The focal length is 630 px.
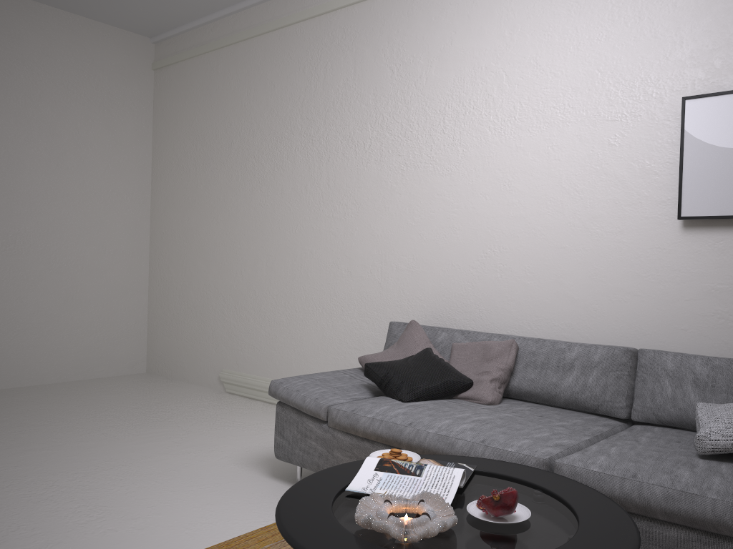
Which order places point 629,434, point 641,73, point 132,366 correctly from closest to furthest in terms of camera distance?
1. point 629,434
2. point 641,73
3. point 132,366

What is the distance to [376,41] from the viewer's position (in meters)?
4.28

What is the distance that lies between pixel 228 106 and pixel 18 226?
198 cm

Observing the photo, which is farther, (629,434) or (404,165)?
(404,165)

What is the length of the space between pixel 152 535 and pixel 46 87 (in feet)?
14.3

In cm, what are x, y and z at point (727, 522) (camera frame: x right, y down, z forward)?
(97, 72, 184)

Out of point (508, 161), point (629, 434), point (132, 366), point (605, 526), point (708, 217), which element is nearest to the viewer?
point (605, 526)

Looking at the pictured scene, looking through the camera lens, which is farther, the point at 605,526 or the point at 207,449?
the point at 207,449

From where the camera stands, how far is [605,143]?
327 cm

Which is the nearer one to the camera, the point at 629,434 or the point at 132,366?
the point at 629,434

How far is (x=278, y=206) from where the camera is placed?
4916mm

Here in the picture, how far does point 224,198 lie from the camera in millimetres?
5360

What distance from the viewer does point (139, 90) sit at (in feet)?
19.7

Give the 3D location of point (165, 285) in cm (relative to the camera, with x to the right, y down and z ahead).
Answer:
(-211, 10, 593)

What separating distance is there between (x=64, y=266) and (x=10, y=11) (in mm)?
2112

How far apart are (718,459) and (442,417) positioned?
1035mm

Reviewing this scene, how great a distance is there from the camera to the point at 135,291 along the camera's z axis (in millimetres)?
6029

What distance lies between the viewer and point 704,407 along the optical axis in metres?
2.44

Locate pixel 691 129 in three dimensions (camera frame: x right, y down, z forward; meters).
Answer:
(1.39, -0.68, 2.95)

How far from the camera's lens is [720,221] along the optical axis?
9.59 feet

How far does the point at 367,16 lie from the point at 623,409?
306cm

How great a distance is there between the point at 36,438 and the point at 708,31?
427cm

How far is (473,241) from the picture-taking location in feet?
12.4
